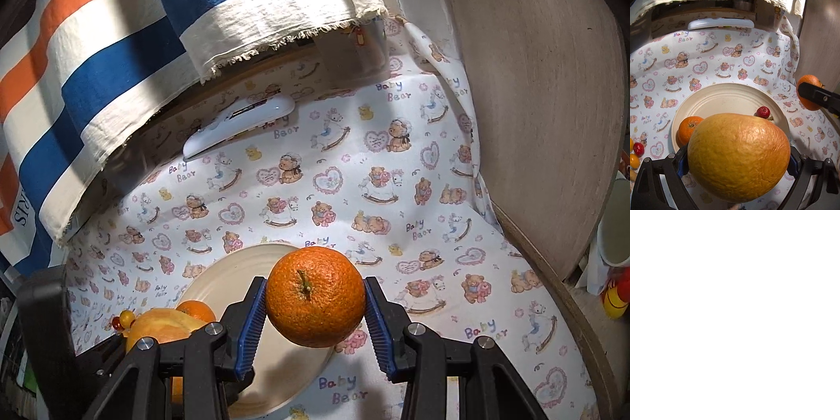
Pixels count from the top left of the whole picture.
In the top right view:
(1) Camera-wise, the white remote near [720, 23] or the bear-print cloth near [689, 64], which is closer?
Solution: The white remote.
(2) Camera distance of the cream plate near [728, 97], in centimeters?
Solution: 21.1cm.
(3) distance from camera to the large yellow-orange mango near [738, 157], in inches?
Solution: 2.1in.
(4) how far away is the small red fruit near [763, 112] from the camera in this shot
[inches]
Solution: 6.8in.
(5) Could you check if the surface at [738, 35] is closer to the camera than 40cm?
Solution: Yes.
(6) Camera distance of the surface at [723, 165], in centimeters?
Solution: 5.2cm.
